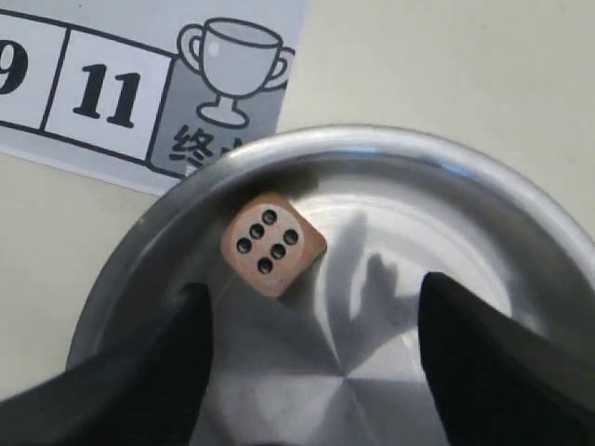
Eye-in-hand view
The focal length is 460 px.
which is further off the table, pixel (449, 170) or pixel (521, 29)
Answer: Pixel (449, 170).
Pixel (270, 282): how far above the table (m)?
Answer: 0.029 m.
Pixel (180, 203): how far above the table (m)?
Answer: 0.042 m.
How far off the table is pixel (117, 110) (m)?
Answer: 0.000 m.
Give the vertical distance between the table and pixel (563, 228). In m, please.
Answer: 0.042 m.
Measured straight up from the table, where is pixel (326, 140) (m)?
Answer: 0.045 m.
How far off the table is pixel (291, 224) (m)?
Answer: 0.031 m.
